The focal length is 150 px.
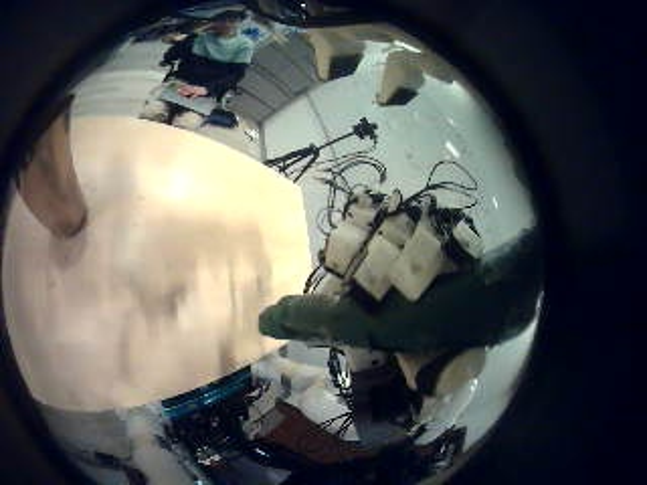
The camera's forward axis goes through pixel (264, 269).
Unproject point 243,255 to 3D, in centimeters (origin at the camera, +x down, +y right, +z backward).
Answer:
(-4.3, -7.4, -48.2)

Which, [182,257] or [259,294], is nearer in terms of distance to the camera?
[182,257]

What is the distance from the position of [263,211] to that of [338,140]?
2.405ft

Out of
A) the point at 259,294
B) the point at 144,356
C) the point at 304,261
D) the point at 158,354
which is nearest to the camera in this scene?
the point at 144,356

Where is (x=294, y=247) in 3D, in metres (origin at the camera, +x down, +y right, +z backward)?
(-0.102, 0.130, -0.705)

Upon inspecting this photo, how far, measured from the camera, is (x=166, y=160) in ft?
1.014

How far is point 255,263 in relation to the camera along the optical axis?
51.6 centimetres

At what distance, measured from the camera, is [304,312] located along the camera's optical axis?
0.375 feet

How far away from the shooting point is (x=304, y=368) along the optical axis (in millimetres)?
407

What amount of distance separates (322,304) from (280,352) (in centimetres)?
161.3

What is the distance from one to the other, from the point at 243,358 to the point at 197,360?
15.4 cm

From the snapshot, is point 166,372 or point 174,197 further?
point 174,197

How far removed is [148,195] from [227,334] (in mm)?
425

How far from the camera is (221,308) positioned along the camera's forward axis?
1.326 feet

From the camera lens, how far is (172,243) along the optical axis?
32.6 centimetres

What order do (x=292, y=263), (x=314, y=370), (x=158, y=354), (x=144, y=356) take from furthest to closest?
(x=292, y=263) → (x=314, y=370) → (x=158, y=354) → (x=144, y=356)

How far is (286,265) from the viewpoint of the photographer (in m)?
0.642

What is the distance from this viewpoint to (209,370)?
0.347 m

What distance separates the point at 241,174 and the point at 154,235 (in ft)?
1.265

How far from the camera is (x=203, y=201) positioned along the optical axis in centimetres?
39.2

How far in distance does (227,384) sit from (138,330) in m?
0.358

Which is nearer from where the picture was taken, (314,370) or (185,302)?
(185,302)

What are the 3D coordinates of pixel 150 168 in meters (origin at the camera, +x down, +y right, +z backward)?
(-0.259, -0.299, -0.279)
